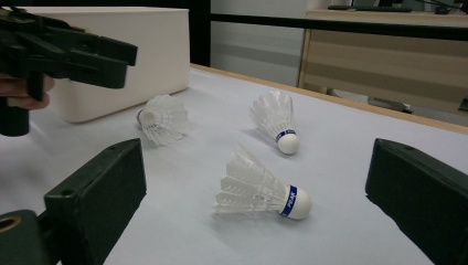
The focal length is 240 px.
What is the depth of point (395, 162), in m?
0.081
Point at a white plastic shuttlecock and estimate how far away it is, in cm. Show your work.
Position in the image: (272, 108)
Endpoints: (260, 97), (296, 135)
Size in the image = sqrt((296 - 260)^2 + (135 - 97)^2) = 52 px
Physical size: about 6.8 cm
Depth = focal length * physical size / size in the image = 240 * 6.8 / 52 = 31.4 cm
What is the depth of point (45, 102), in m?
0.241
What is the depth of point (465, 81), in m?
1.082
